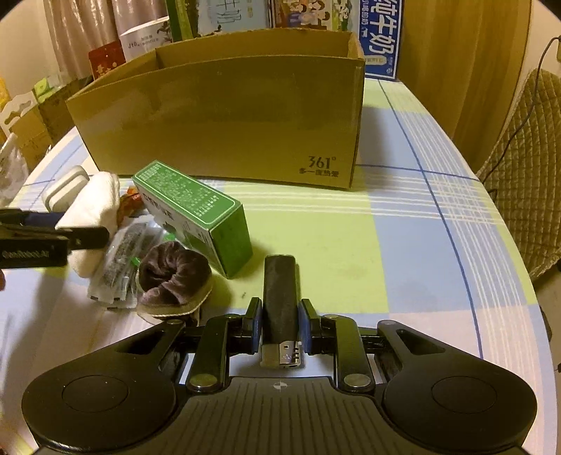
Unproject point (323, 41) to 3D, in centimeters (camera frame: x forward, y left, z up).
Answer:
(29.1, -6.3, 28.7)

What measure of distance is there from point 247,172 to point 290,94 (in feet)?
0.32

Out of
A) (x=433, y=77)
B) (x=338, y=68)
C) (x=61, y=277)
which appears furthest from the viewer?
(x=433, y=77)

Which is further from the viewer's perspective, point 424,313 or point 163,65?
point 163,65

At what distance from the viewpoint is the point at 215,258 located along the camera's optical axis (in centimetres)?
17.7

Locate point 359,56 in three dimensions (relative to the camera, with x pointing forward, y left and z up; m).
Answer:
(0.160, -0.062, 0.145)

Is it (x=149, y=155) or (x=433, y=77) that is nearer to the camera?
(x=149, y=155)

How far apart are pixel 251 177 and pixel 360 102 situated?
0.436 ft

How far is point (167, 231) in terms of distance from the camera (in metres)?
0.22

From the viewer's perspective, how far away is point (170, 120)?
0.718 ft

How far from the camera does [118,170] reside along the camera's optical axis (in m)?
0.29

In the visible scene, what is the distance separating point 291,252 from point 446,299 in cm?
13.2

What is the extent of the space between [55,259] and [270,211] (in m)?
0.19

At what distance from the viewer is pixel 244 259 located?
0.657 ft

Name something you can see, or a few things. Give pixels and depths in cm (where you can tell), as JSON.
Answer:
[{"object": "chair", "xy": [526, 168]}, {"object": "tall cardboard box", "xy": [224, 116], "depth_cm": 20.8}, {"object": "green carton", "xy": [196, 207], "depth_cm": 16.7}]

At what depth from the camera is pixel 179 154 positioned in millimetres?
254

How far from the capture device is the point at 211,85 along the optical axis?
185 millimetres

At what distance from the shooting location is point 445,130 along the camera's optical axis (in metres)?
0.65
